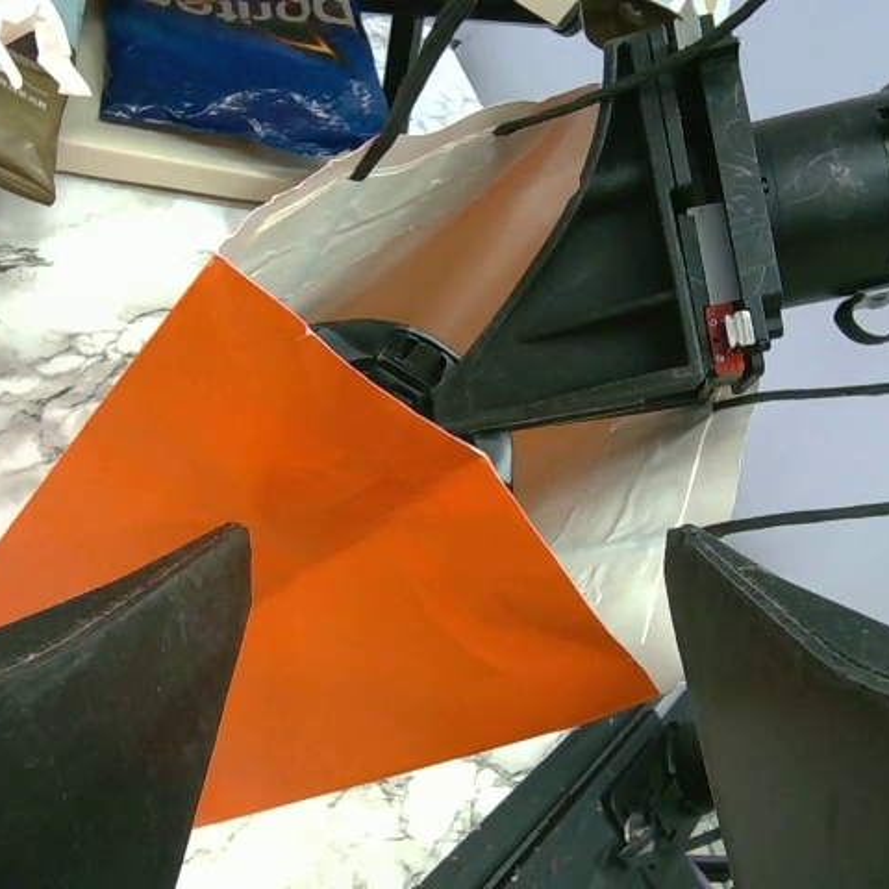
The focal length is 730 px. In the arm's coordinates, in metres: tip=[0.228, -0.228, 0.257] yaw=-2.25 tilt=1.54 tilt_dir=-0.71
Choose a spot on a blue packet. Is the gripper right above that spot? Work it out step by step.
Blue packet: at (275, 73)
Where the gripper would land: (64, 767)
Offset right in the image ≈ -0.036 m (measured parallel to the ground, though from here the point appears right of the landing spot)
Offset up in the image ≈ 0.386 m
Image right, in the arm's axes = (cos(yaw), sin(yaw)) = (cos(-2.25), sin(-2.25)) = (-0.628, -0.778)
Image up, in the arm's axes = (-sin(yaw), cos(yaw)) = (0.778, -0.628)
Move = offset right · image right + offset up · image up = -0.036 · (-0.628, -0.778) + 0.386 · (0.778, -0.628) = (0.323, -0.214) m
Goal = tip + move = (0.228, -0.228) + (0.323, -0.214) = (0.551, -0.442) m
Distance to move = √(0.323² + (-0.214)²) = 0.387 m
Lined up (within 0.02 m)? 0.387 ≥ 0.02, so no
